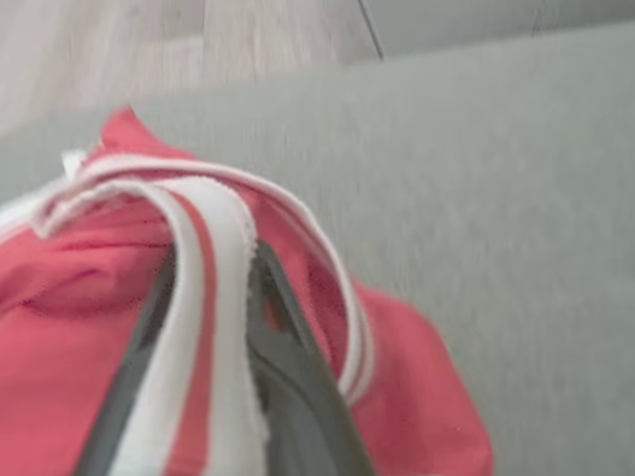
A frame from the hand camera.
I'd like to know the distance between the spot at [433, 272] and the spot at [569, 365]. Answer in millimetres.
46 millimetres
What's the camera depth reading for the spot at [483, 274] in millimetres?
194 millimetres
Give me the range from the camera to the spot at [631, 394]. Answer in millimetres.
164 millimetres
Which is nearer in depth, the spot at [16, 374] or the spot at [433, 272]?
The spot at [16, 374]
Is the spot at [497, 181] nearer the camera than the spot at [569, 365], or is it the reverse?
The spot at [569, 365]
